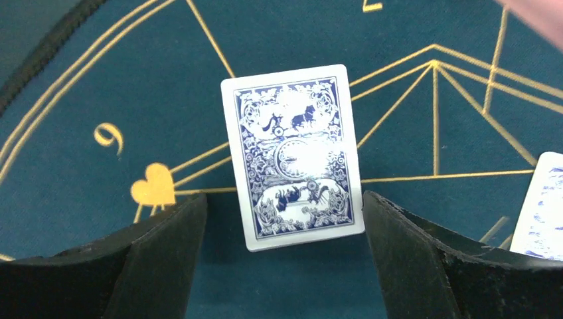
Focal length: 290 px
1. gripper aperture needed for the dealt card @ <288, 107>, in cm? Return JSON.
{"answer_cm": 6.5}
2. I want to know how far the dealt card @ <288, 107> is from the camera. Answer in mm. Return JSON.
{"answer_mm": 148}
